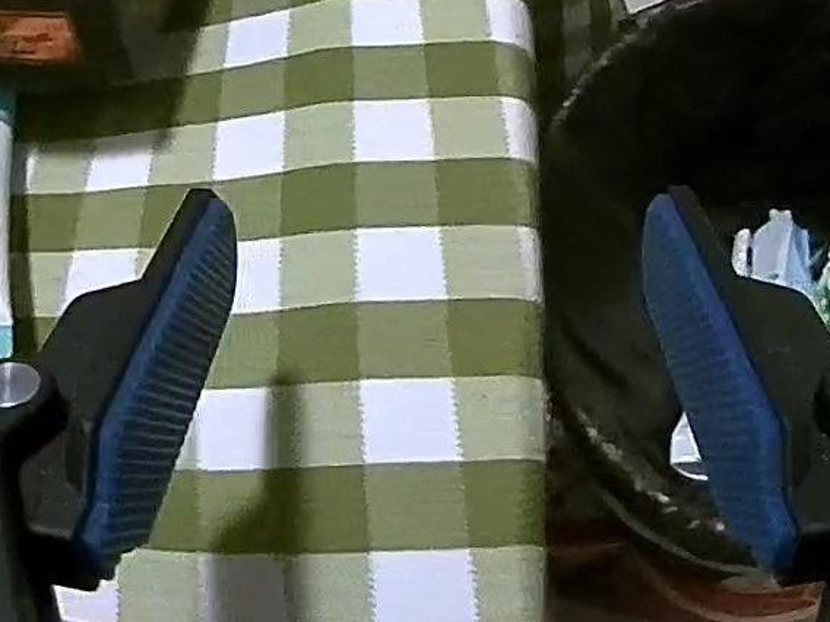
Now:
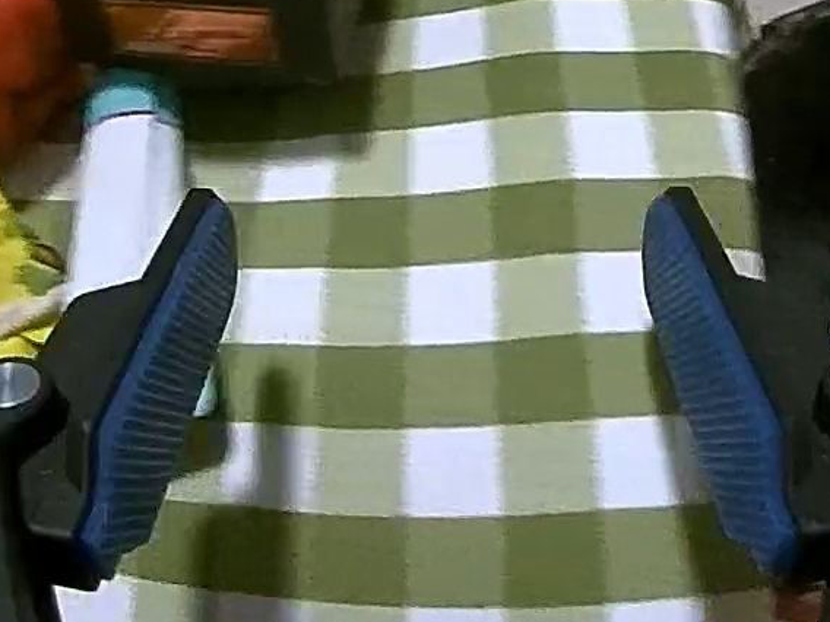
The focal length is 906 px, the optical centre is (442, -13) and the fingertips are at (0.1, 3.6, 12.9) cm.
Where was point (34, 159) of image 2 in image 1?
out of view
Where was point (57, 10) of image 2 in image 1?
out of view
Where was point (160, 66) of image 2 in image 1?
out of view
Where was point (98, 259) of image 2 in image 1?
out of view
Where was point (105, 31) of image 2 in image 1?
out of view
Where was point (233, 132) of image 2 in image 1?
[69, 130]
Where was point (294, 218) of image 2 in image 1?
[113, 205]
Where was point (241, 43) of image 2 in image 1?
[56, 46]
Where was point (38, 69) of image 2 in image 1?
out of view
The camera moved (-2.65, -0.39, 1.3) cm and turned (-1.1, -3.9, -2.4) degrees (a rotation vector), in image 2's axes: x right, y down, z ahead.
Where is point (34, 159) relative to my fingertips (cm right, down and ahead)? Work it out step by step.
Match in image 1: out of view, so can't triangulate
Depth ≈ 16.3 cm
Right of the camera ≈ -8.0 cm
Down from the camera ≈ 3.4 cm
From the fingertips = (right, down, depth) − fingertips = (-8.0, 3.4, 16.3) − (0.1, 3.6, 12.9) = (-8.1, -0.2, 3.4) cm
Between the fingers? no
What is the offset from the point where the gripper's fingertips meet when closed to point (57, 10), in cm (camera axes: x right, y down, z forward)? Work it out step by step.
Match in image 1: out of view, so can't triangulate
Depth ≈ 15.3 cm
Right of the camera ≈ -6.9 cm
Down from the camera ≈ 0.4 cm
From the fingertips = (right, down, depth) − fingertips = (-6.9, 0.4, 15.3) − (0.1, 3.6, 12.9) = (-7.0, -3.2, 2.4) cm
Between the fingers? no
